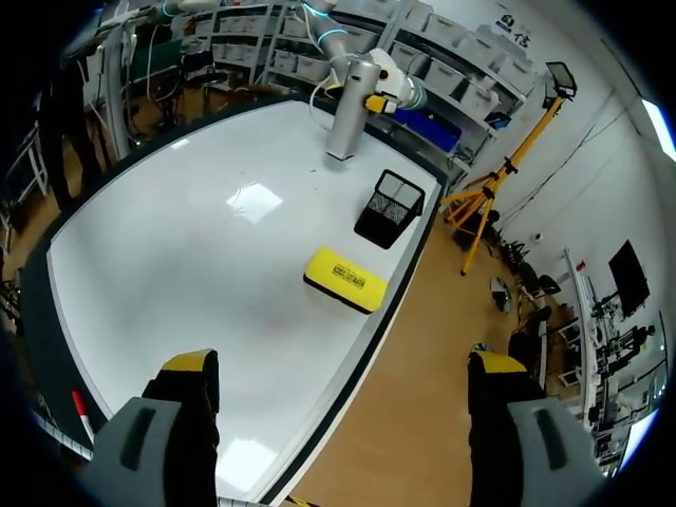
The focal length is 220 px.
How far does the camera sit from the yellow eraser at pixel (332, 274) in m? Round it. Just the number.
0.29
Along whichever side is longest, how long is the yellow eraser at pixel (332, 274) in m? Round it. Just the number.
0.11
